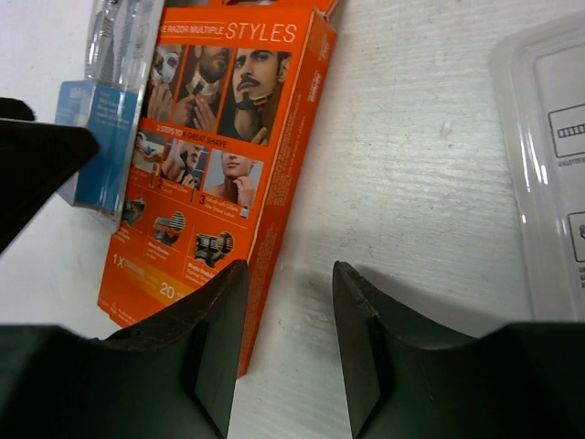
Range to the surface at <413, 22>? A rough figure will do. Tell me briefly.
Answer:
The z-distance from the camera to the surface at <413, 22> is 15 cm.
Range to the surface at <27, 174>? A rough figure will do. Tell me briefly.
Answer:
The z-distance from the camera to the surface at <27, 174> is 15 cm.
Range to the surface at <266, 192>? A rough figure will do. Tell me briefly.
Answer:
The z-distance from the camera to the surface at <266, 192> is 15 cm.
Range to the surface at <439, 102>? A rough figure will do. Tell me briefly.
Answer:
The z-distance from the camera to the surface at <439, 102> is 14 cm.
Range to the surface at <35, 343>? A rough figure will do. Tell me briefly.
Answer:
The z-distance from the camera to the surface at <35, 343> is 3 cm.
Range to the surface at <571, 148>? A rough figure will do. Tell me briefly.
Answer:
The z-distance from the camera to the surface at <571, 148> is 12 cm.
